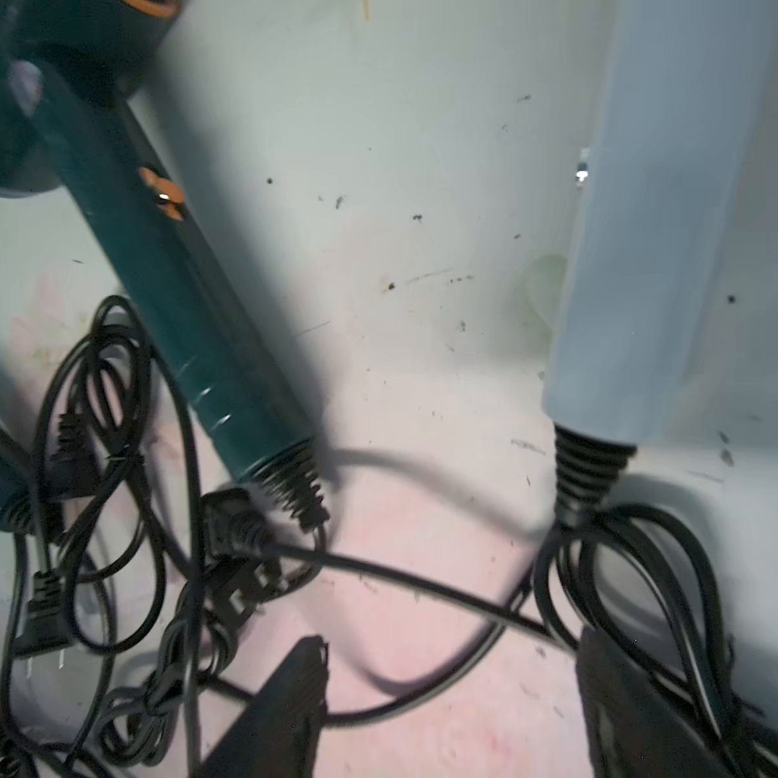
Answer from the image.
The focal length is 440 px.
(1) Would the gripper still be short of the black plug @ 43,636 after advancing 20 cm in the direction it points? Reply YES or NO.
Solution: NO
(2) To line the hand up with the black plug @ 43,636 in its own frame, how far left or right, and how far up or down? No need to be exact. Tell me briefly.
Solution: It's 22 cm left and 12 cm down.
